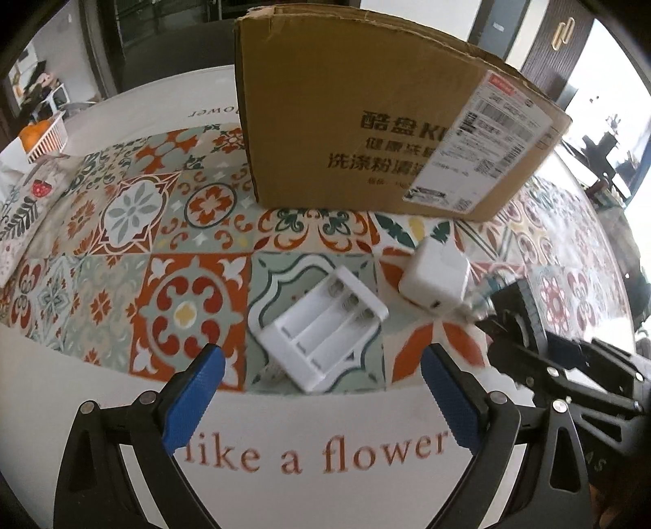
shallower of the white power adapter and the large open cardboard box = the large open cardboard box
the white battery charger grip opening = 7.4 cm
